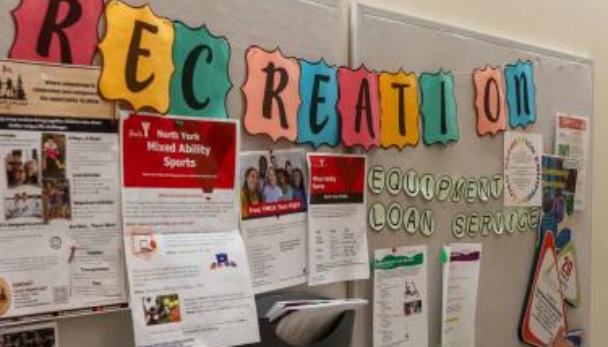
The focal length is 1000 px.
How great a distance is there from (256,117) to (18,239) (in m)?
0.59

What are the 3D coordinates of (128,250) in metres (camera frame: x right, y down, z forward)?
(-0.32, 0.14, 1.86)

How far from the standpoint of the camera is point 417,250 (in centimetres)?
258

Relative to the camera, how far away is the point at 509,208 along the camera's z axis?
9.55 ft

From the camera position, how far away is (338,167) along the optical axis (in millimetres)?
2314

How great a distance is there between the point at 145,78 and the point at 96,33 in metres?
0.12

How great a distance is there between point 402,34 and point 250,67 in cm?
56

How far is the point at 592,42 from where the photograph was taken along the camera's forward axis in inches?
132

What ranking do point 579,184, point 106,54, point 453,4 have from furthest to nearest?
point 579,184
point 453,4
point 106,54

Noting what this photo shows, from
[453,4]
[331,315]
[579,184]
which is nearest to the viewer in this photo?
[331,315]

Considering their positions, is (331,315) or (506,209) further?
(506,209)

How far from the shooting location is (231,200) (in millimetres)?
2053

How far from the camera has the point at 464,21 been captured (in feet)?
9.10

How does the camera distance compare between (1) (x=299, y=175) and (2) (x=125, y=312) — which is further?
(1) (x=299, y=175)

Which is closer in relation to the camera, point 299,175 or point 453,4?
point 299,175

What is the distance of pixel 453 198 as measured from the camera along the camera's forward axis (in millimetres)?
2691

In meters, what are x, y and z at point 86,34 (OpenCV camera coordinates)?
(-0.38, -0.24, 1.83)

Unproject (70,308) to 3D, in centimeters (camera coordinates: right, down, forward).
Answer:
(-40, 24, 179)

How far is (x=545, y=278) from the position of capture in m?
3.07

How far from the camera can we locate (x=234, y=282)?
80.1 inches

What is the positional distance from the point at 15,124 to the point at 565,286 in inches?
79.0

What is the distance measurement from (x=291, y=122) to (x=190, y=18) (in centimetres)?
33

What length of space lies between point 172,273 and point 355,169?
60cm
